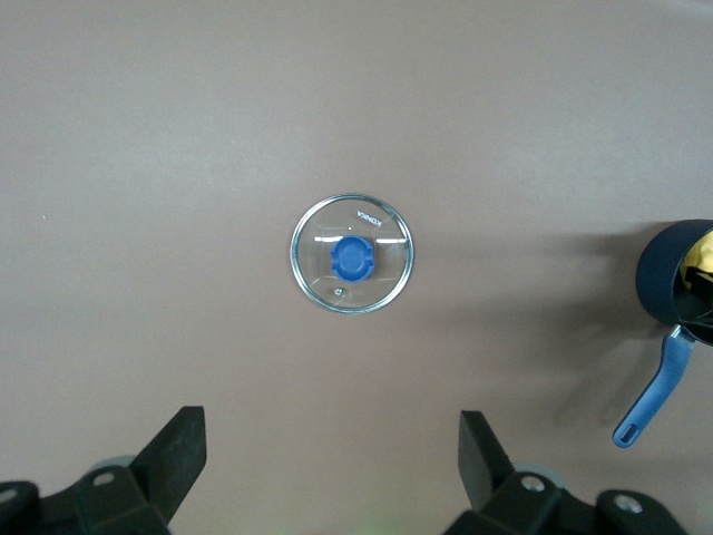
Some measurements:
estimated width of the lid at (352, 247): 174 millimetres
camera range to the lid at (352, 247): 561 millimetres
